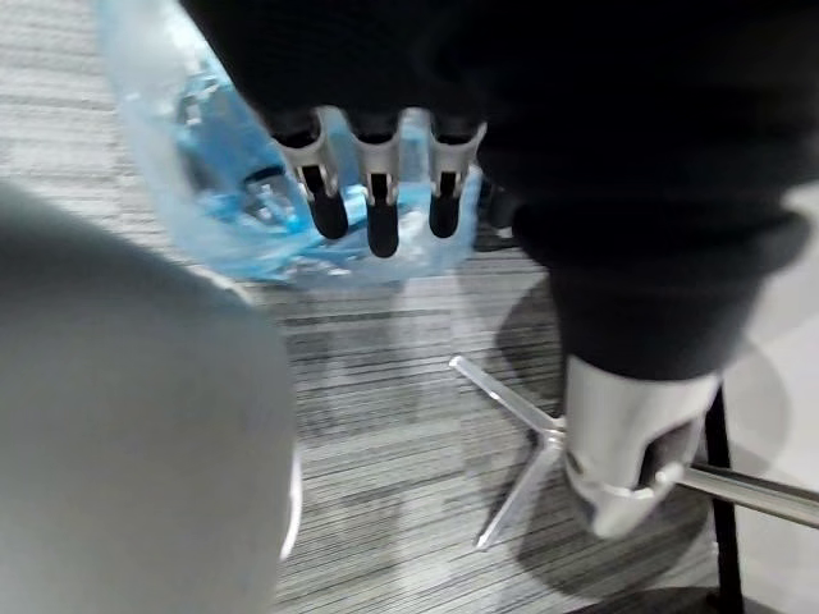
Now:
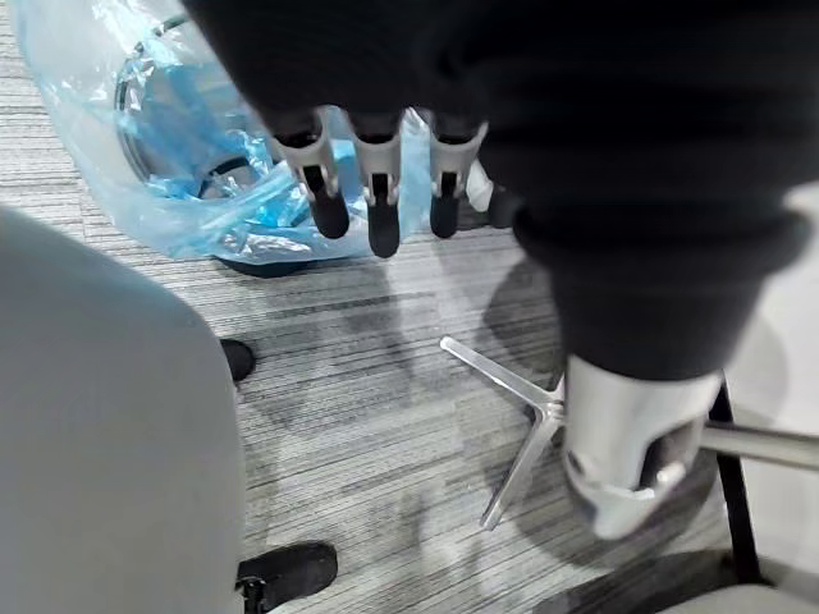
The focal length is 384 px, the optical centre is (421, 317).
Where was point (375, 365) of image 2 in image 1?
[386, 378]
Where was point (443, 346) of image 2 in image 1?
[453, 364]
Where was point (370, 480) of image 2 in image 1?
[370, 492]
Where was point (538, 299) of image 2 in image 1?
[549, 325]
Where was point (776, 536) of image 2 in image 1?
[764, 581]
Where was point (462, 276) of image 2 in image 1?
[477, 297]
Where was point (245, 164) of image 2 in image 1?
[278, 173]
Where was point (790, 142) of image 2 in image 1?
on the gripper
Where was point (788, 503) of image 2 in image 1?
[778, 548]
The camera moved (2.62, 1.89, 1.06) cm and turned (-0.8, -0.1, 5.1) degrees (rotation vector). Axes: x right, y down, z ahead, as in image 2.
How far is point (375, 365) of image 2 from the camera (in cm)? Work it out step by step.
Same point in image 1: (386, 378)
Lens distortion: small
With the camera's turn undone = (386, 378) rotated by (0.8, 0.1, -5.1) degrees = (392, 375)
Disparity in x = 392 - 375 = 17 px
Pixels from centre = 392 - 421 = -29 px
Depth = (focal length * move right - pixels from centre * move ahead) / disparity = (384 * 2.62 - (-29) * 1.06) / 17 = (1006.08 - (-30.74)) / 17 = 1036.82 / 17 = 61.0 cm
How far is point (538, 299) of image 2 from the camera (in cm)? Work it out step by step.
Same point in image 1: (549, 325)
Lens distortion: small
With the camera's turn undone = (549, 325) rotated by (0.8, 0.1, -5.1) degrees = (550, 308)
Disparity in x = 550 - 538 = 12 px
Pixels from centre = 550 - 421 = 129 px
Depth = (focal length * move right - pixels from centre * move ahead) / disparity = (384 * 2.62 - 129 * 1.06) / 12 = (1006.08 - 136.74) / 12 = 869.34 / 12 = 72.4 cm
